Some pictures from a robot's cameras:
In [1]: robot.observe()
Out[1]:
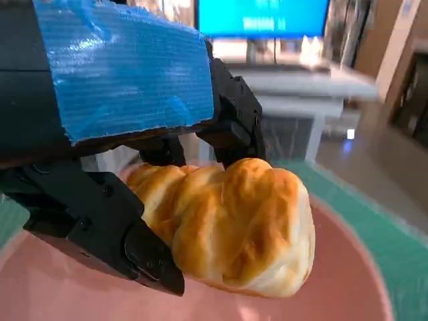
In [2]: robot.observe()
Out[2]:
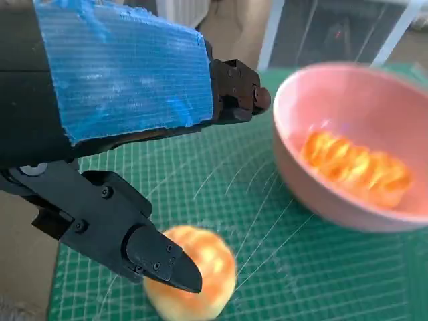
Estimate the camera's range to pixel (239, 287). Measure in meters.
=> approx. 0.239 meters
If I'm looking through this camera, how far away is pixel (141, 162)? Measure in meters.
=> approx. 0.313 meters
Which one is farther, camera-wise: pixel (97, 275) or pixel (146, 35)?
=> pixel (97, 275)
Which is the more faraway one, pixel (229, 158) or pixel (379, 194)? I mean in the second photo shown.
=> pixel (229, 158)
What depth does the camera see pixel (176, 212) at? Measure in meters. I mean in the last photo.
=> approx. 0.279 meters
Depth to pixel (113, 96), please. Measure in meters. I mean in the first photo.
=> approx. 0.063 meters
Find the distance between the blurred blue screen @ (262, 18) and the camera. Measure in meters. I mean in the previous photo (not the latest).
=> approx. 0.962 meters
